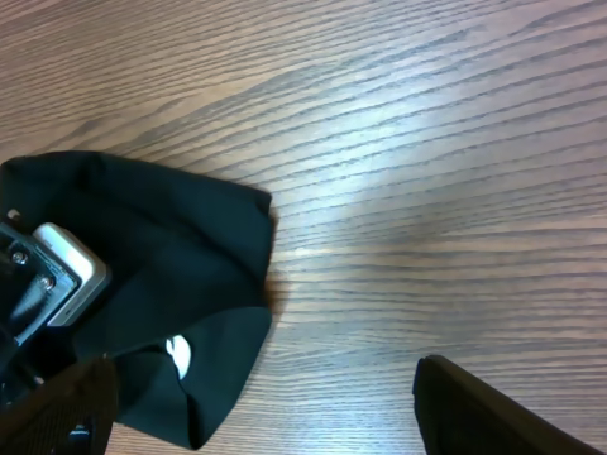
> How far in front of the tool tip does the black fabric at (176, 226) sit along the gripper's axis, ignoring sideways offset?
20 centimeters
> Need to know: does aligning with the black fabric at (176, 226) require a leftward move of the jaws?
Yes
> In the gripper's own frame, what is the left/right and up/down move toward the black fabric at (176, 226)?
7 centimeters left / 6 centimeters down
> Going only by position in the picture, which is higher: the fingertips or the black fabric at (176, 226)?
The black fabric at (176, 226)
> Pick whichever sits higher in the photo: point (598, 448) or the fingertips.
The fingertips
